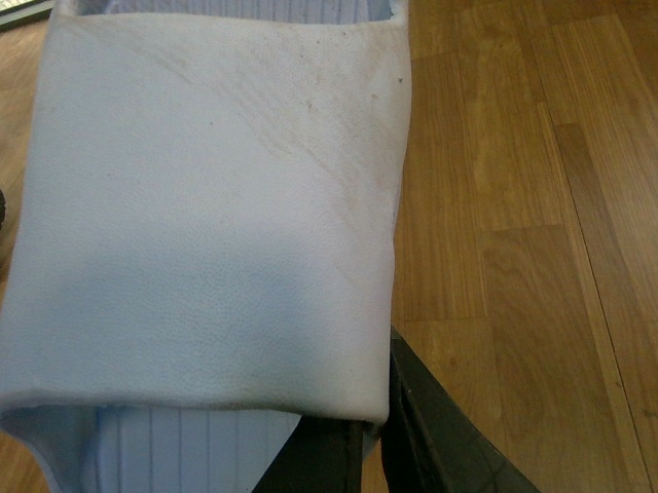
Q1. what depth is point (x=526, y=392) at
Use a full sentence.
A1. The camera is separated from point (x=526, y=392) by 0.448 meters.

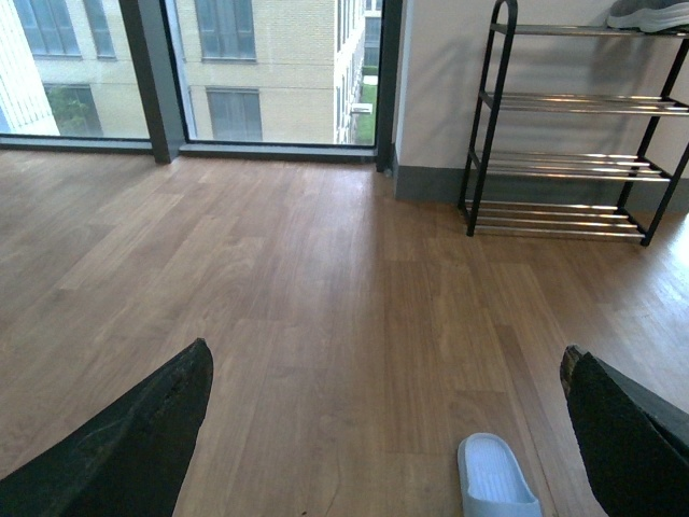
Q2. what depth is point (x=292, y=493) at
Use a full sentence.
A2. The camera is separated from point (x=292, y=493) by 0.575 meters.

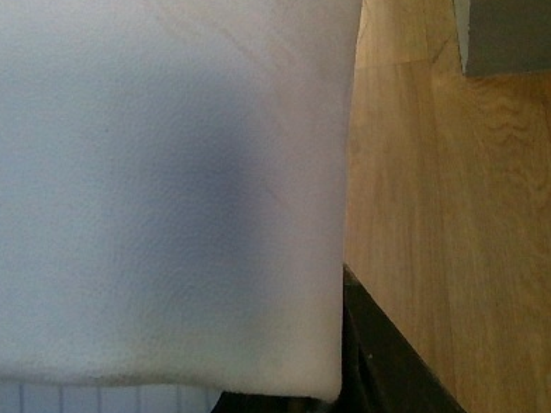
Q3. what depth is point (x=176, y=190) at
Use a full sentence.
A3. The camera is separated from point (x=176, y=190) by 0.066 meters.

